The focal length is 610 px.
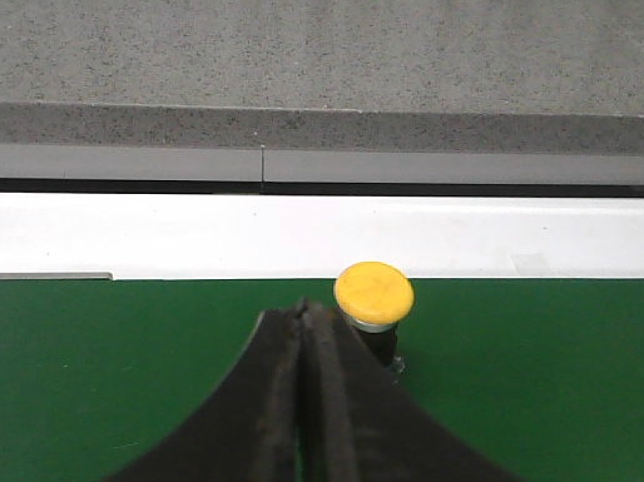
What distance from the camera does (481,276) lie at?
1.666 feet

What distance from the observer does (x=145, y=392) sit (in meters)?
0.33

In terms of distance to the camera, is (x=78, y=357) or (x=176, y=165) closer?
(x=78, y=357)

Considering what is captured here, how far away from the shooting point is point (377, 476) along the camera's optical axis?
6.7 centimetres

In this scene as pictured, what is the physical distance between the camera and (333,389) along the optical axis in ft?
0.29

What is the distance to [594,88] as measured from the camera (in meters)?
0.55

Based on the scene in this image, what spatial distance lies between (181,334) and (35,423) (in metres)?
0.09

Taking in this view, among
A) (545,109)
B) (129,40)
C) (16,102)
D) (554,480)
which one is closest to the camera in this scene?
(554,480)

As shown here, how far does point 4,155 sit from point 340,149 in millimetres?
291

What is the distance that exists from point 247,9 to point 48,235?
12.10 inches

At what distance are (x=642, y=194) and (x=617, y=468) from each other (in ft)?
1.17

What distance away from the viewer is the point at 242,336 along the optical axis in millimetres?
364

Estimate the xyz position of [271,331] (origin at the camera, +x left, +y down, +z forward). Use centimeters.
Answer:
(0.9, 1.6, 10.7)

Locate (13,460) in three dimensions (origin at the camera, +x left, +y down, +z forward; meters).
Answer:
(0.150, 0.106, 0.301)

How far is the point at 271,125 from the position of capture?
1.659 feet

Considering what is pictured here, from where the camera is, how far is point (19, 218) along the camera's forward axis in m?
0.52

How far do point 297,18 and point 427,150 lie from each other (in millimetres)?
210

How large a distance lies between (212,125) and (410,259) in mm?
199

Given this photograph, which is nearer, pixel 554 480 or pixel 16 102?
pixel 554 480

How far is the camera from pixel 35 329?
356 millimetres

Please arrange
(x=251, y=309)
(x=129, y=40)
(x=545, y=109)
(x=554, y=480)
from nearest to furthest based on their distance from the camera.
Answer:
1. (x=554, y=480)
2. (x=251, y=309)
3. (x=545, y=109)
4. (x=129, y=40)

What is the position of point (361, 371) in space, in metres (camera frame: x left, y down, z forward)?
(-0.006, 0.019, 0.093)

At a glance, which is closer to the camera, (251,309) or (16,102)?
(251,309)
